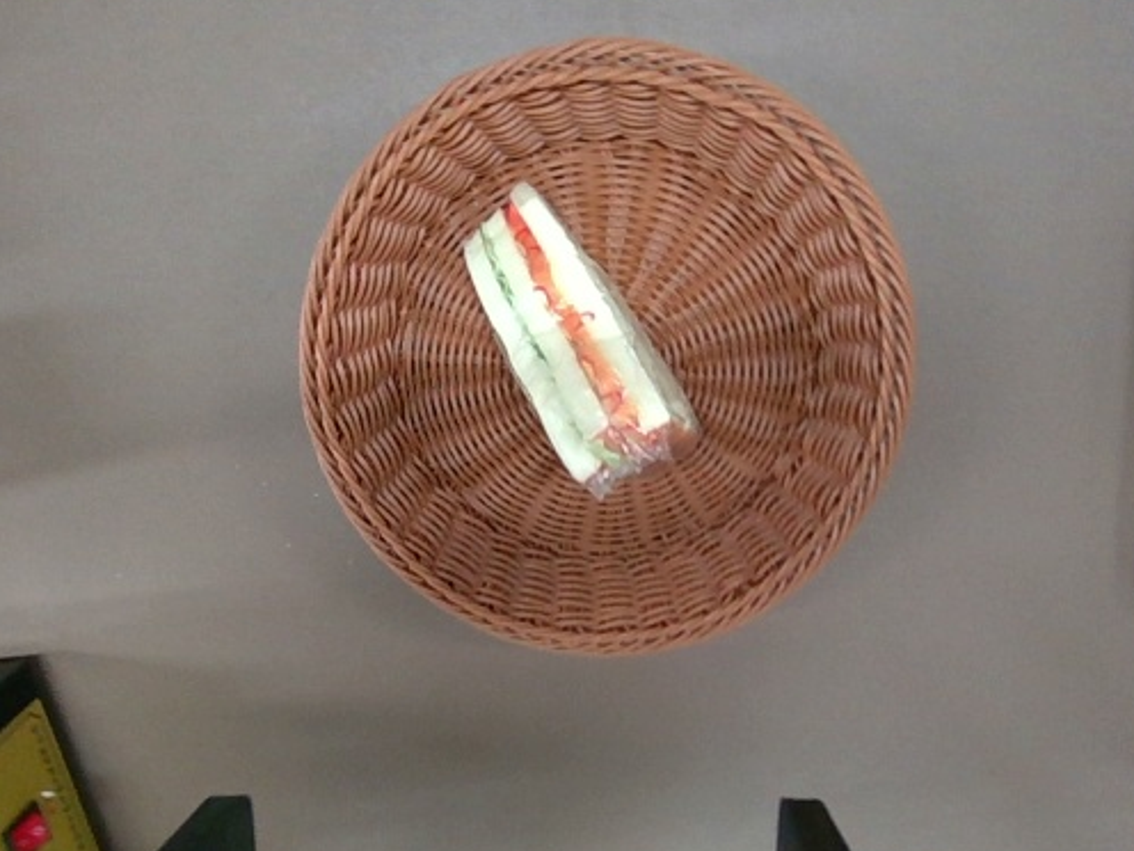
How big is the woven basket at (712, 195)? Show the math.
Actual span ≈ 29.1 cm
Edge pixels: (607, 40), (607, 653)
Apparent span = 653 - 40 = 613 px
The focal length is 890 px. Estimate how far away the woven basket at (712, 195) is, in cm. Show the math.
Depth = focal length * actual span / apparent span = 890 * 29.1 / 613 = 42.2 cm
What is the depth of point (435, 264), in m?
0.446
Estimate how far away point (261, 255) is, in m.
0.455
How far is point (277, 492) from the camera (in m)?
0.501
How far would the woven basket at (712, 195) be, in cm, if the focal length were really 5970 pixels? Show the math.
Depth = focal length * actual span / apparent span = 5970 * 29.1 / 613 = 283.4 cm
